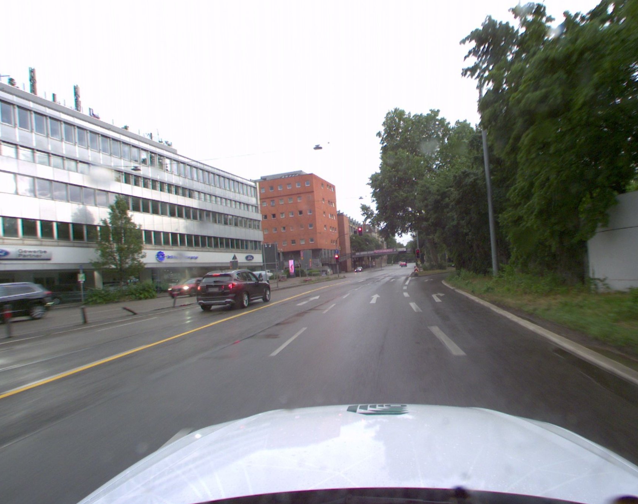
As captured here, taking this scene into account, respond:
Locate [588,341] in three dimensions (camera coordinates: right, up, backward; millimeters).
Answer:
(4859, -1590, -5882)

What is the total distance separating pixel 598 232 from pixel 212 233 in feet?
160

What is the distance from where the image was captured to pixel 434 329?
27.0 ft

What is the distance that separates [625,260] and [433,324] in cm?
627

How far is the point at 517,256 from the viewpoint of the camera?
14.7 meters

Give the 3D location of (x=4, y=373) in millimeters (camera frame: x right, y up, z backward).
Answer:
(-5053, -1983, -6750)

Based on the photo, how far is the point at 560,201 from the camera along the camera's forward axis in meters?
10.8

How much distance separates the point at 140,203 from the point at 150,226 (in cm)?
264

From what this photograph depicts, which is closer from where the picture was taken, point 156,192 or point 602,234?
point 602,234

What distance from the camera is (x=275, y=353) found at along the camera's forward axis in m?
6.74

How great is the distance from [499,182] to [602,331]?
17028 mm

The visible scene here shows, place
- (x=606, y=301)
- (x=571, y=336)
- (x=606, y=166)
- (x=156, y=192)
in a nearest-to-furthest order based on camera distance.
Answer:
1. (x=571, y=336)
2. (x=606, y=301)
3. (x=606, y=166)
4. (x=156, y=192)

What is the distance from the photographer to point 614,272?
9917 mm

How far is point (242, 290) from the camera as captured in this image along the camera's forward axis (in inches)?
626

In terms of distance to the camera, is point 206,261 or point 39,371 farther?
point 206,261

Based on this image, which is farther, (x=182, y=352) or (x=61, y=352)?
(x=61, y=352)

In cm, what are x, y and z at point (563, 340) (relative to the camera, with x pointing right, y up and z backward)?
(443, -158, -598)

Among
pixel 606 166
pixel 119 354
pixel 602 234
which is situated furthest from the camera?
pixel 602 234

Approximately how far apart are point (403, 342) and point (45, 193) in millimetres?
40440

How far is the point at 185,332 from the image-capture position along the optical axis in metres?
9.91

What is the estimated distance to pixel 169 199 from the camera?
4668cm

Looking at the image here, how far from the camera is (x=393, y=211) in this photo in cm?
5539

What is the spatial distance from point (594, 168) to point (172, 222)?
1757 inches
